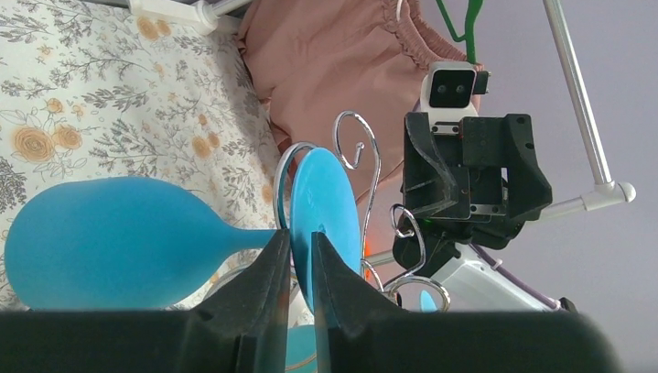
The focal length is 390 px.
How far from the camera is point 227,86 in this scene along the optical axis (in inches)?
29.93

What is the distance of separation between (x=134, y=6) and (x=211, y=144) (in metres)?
0.238

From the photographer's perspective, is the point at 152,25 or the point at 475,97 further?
the point at 152,25

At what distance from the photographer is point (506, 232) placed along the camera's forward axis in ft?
1.460

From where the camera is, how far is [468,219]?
38.8 centimetres

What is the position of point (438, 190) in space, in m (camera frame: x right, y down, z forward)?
(0.088, 0.003, 0.323)

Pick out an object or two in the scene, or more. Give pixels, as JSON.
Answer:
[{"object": "blue wine glass", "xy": [119, 242]}]

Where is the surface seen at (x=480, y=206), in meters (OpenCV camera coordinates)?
(0.143, 0.019, 0.381)

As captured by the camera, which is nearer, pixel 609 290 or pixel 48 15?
pixel 48 15

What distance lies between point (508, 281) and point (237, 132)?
0.520 metres

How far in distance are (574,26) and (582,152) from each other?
0.222 meters

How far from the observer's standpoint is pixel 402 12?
61.1cm

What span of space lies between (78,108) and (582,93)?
0.665 metres

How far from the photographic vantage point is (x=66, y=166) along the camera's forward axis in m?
0.424

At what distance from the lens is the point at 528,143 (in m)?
0.375

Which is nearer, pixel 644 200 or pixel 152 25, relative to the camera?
pixel 152 25

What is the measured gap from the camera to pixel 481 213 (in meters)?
0.381

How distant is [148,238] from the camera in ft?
0.491
